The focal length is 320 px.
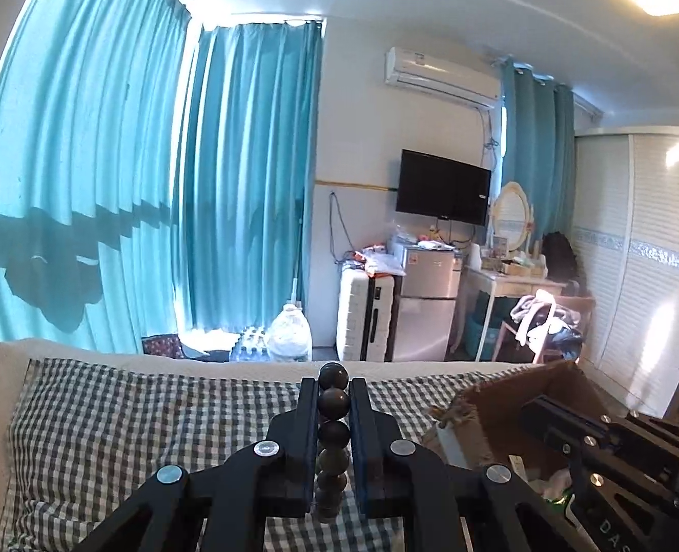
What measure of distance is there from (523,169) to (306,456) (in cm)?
272.8

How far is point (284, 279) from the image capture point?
224.1cm

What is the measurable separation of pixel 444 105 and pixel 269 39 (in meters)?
1.373

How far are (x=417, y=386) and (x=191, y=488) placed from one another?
565mm

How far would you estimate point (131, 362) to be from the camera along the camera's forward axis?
0.520 m

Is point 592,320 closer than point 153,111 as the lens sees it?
No

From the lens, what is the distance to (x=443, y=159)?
2.052 meters

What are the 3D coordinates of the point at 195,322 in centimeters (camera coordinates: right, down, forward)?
(-108.1, 33.3, 218.9)

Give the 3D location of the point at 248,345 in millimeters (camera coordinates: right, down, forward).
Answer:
(-545, 410, 1806)

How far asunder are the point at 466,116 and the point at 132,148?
2208 mm

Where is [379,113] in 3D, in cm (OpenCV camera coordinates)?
(28.5, -114.5, 199.6)

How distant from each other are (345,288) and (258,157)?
1080mm

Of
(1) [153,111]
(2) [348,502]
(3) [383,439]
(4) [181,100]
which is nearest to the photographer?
(3) [383,439]

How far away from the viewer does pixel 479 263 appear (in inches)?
82.50

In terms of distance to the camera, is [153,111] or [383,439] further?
[153,111]

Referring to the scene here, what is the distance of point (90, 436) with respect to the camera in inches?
12.13

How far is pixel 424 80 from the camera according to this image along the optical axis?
1864 mm

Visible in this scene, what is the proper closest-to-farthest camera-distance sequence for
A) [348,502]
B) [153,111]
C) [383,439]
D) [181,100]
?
1. [383,439]
2. [348,502]
3. [153,111]
4. [181,100]

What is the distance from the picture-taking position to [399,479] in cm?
6.4

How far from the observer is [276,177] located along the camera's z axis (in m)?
2.075

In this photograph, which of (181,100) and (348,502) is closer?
(348,502)

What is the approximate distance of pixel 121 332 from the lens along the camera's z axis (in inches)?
45.21

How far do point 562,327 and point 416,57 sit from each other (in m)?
1.971
